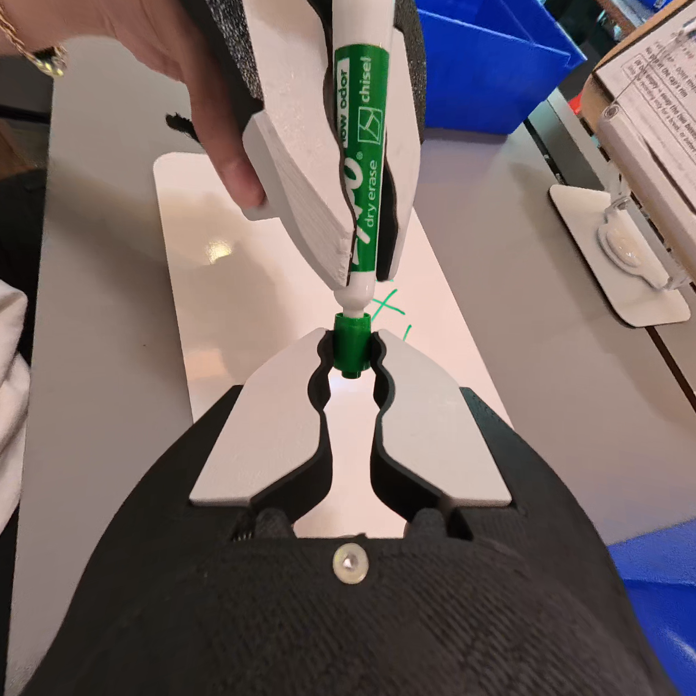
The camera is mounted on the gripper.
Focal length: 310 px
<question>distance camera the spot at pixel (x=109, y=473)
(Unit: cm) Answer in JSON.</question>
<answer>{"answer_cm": 15.9}</answer>
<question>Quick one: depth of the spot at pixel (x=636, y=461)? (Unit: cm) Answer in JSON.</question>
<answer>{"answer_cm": 28.3}</answer>
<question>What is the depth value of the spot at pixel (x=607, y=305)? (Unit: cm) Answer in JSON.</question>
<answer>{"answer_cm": 37.0}</answer>
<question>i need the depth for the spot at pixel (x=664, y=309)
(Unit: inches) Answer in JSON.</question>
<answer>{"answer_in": 15.8}</answer>
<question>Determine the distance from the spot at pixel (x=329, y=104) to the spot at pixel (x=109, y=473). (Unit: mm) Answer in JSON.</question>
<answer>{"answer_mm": 196}</answer>
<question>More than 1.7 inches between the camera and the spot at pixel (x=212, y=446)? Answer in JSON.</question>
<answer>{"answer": true}</answer>
